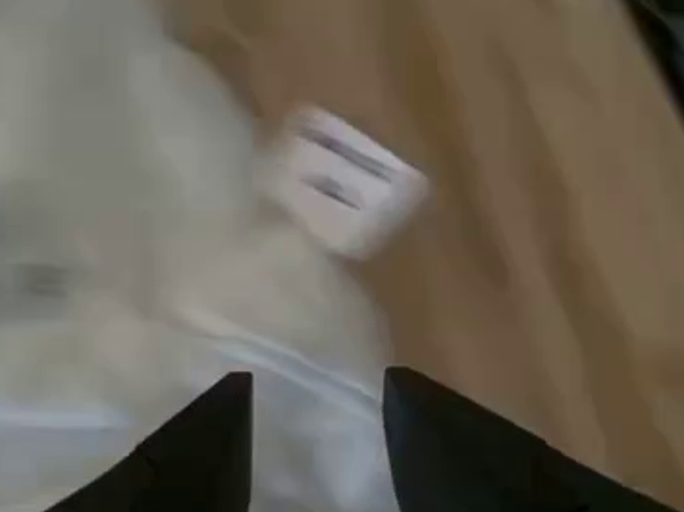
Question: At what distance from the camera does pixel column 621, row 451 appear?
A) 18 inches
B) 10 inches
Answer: B

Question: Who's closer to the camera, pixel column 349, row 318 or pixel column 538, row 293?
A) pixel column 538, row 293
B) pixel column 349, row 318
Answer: B

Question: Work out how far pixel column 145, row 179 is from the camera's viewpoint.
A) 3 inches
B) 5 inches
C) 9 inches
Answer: C

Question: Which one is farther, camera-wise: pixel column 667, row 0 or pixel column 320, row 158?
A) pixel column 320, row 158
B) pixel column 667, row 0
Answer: B

